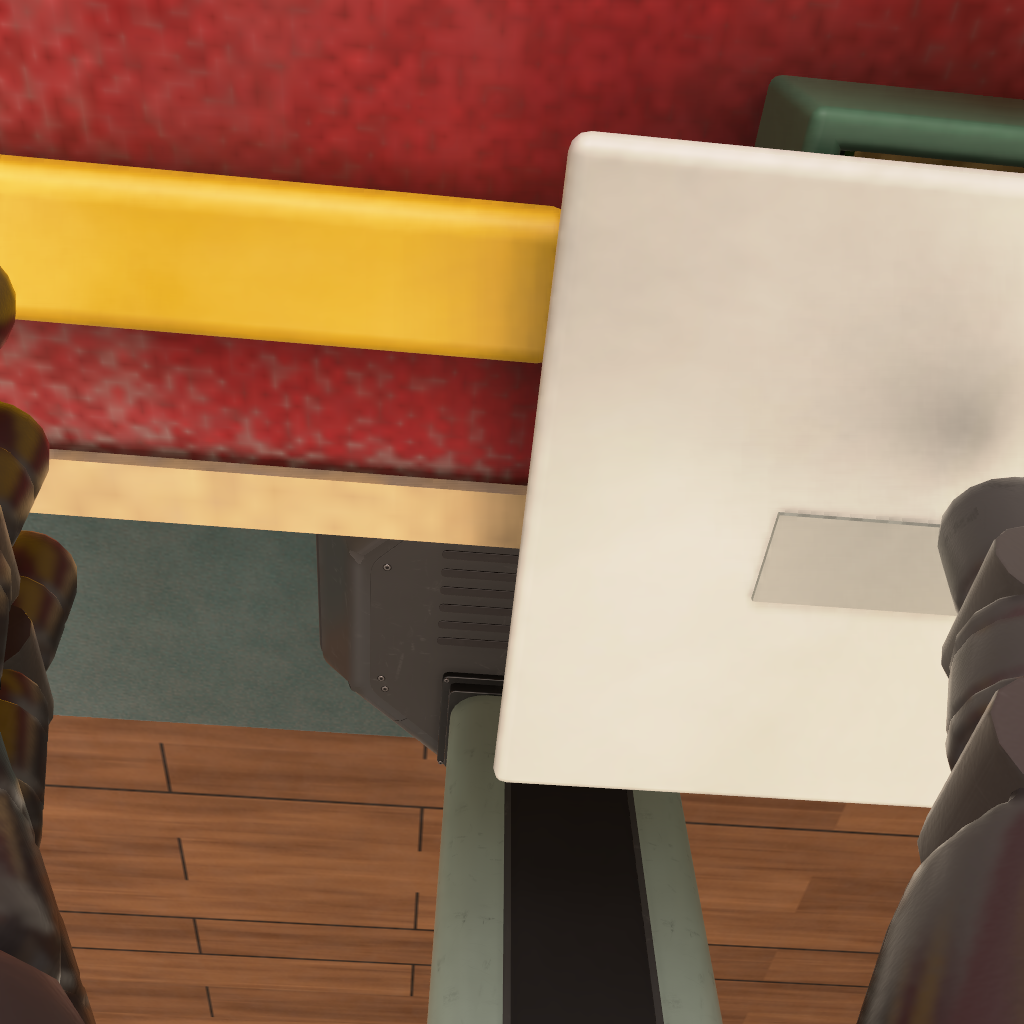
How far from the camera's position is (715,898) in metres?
1.64

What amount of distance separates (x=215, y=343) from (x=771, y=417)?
0.11 meters

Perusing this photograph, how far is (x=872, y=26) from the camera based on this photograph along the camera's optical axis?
0.506 feet

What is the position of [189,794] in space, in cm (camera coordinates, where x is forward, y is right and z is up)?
(147.6, -52.4, -45.9)

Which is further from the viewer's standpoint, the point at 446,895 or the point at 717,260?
the point at 446,895

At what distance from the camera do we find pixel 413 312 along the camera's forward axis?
0.17 metres

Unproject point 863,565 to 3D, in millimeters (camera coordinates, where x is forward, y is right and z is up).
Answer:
(168, 65, -10)

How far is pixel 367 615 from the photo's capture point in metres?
0.90

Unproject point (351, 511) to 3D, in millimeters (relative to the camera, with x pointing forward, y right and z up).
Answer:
(207, -37, 0)

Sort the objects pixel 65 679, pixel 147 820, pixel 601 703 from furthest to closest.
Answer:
1. pixel 147 820
2. pixel 65 679
3. pixel 601 703

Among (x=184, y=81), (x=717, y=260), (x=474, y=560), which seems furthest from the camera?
(x=474, y=560)

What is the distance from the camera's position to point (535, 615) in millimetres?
176

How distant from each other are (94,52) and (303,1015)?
208.5 cm

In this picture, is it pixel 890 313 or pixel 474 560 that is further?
pixel 474 560

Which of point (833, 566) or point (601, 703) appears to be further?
point (601, 703)

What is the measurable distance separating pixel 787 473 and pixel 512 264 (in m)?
0.06

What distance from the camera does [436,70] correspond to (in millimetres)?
158

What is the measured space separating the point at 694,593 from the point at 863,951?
188.4cm

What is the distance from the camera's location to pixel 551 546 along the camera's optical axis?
16.7cm

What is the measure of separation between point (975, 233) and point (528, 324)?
0.08m

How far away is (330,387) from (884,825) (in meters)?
1.58

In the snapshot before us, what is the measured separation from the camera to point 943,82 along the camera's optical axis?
15.9 centimetres

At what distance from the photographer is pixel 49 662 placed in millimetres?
132
